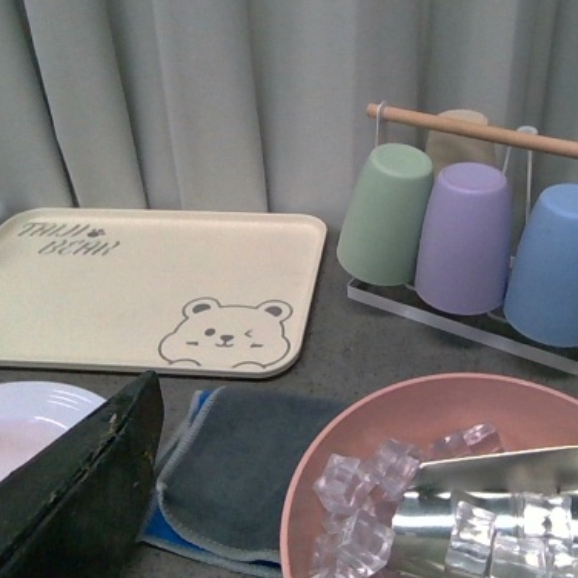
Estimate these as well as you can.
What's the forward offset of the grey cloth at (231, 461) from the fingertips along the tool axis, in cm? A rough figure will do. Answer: 22
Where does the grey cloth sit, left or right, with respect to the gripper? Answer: left
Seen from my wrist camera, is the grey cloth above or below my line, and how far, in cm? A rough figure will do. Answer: down 27
